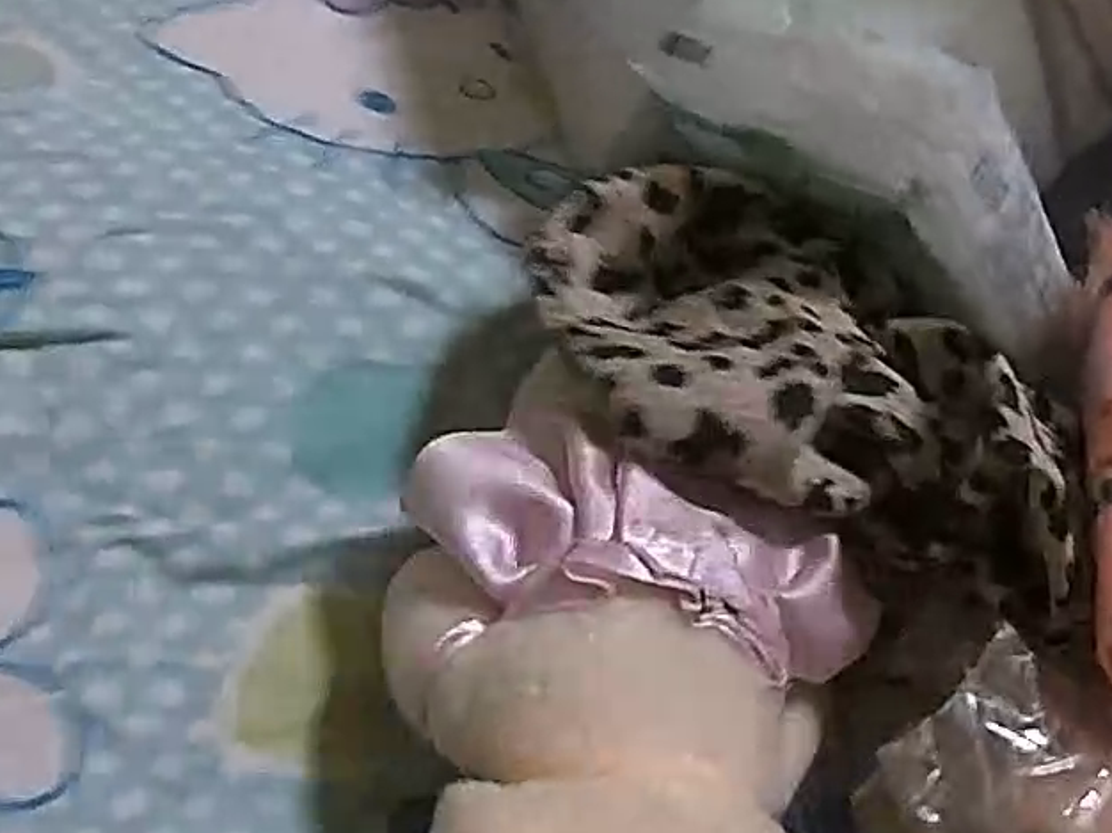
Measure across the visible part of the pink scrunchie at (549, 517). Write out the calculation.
Real span ≈ 5.5 cm
Opposite edges: (416, 458), (855, 656)
Apparent span = sqrt((855 - 416)^2 + (656 - 458)^2) = 482 px
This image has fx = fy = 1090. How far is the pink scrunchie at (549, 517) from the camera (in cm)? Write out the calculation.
Depth = focal length * real span / apparent span = 1090 * 5.5 / 482 = 12.4 cm
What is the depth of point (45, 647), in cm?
11.6
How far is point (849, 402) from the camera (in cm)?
12.4
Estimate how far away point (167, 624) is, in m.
0.125
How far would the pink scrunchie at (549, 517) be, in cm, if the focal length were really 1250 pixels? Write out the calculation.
Depth = focal length * real span / apparent span = 1250 * 5.5 / 482 = 14.3 cm
